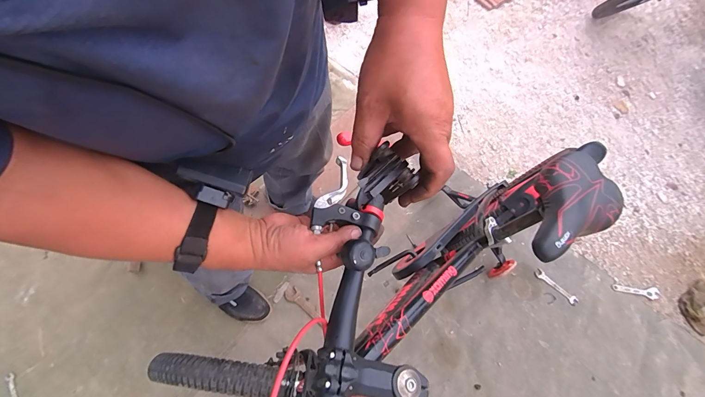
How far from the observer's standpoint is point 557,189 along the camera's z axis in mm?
536

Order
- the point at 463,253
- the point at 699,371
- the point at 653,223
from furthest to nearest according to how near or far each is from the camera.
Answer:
the point at 653,223 > the point at 699,371 > the point at 463,253

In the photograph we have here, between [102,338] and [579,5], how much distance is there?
2.772 metres

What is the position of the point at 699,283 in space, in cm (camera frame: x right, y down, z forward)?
(128.9, 31.6, 122.9)

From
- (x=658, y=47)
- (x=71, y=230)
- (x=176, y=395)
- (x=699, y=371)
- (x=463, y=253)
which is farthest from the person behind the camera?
(x=658, y=47)

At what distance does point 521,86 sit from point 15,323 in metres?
2.186

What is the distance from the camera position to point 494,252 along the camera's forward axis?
1.161 m

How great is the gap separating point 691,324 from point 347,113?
1481 mm

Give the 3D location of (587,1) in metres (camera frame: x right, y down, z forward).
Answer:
(1.394, -1.166, 1.960)

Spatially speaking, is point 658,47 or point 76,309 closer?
point 76,309

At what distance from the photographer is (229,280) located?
731 mm

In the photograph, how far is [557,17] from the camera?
184.9 centimetres

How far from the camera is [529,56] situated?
1.742 metres

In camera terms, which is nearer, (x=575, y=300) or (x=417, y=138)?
(x=417, y=138)

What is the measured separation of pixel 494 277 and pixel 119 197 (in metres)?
1.179

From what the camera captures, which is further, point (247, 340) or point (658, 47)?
point (658, 47)

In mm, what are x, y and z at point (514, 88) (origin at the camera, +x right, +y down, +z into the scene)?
(811, -552, 1654)

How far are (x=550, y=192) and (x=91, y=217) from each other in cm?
60.1

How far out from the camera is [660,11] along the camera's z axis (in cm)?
195.5

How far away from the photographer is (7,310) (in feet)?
3.287

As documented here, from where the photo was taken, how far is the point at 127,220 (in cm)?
28.0

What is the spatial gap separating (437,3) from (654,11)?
262.9cm

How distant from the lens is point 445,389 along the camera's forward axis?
3.432 feet
